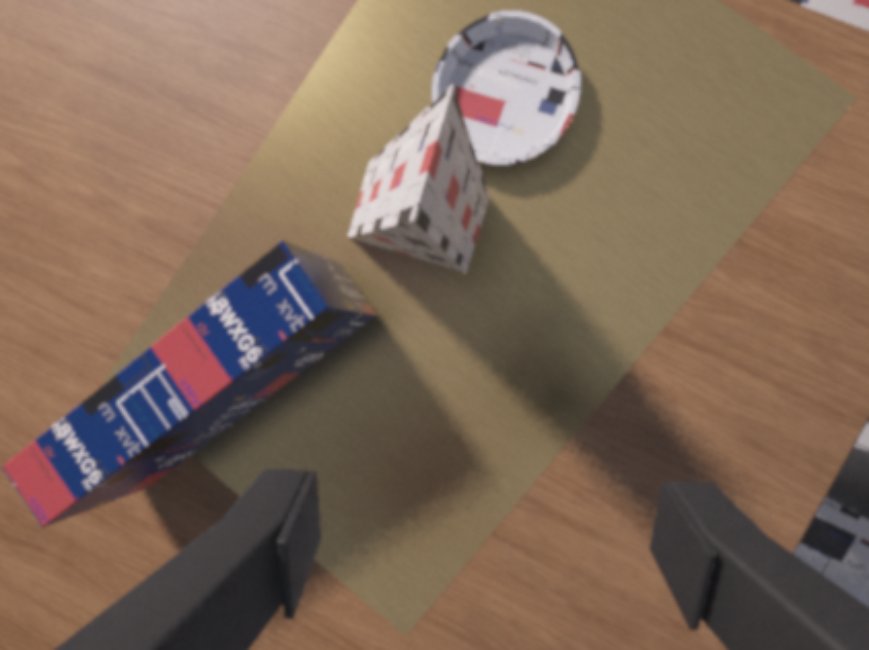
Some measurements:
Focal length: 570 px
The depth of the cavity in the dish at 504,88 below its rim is 0.012 metres.
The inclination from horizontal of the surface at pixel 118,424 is 0 deg.
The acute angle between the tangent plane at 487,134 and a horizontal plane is 0 deg.
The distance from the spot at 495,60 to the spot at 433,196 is 0.184 metres.
